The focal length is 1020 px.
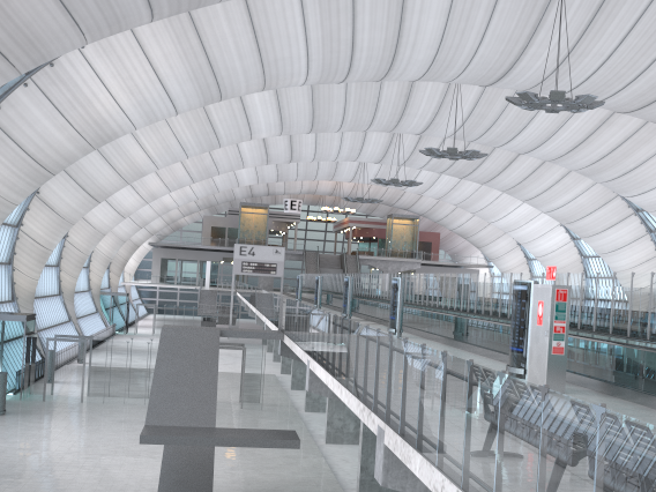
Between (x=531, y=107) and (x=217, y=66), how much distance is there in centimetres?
1351

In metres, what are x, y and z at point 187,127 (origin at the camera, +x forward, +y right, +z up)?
(62.31, -8.28, 7.02)

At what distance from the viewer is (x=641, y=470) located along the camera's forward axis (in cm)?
480

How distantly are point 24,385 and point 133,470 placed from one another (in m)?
18.0

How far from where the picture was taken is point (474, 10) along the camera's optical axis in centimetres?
4330

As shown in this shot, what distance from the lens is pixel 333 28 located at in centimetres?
4371

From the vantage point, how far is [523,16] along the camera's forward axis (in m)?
43.6

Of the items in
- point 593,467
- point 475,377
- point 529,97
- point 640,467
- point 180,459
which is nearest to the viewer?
point 640,467

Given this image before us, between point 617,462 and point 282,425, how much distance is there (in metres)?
41.7

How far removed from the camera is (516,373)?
61.0ft

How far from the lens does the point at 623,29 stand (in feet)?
144

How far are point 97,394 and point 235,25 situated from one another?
19425mm

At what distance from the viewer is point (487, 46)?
45.8 m

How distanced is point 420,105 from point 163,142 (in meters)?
15.8

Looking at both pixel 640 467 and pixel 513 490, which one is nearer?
pixel 640 467

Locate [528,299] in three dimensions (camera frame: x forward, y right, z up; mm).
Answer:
(18474, 3661, -979)

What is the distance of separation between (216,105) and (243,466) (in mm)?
30223

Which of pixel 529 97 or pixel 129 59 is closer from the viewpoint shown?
pixel 529 97

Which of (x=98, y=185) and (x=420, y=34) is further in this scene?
(x=98, y=185)

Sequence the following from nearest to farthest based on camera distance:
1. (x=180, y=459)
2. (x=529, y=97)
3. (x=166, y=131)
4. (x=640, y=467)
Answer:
(x=640, y=467) < (x=180, y=459) < (x=529, y=97) < (x=166, y=131)

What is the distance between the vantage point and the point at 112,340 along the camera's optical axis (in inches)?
2092

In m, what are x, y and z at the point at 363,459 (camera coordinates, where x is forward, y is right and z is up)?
(32.19, 1.11, -6.74)

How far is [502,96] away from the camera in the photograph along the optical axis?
62215 mm
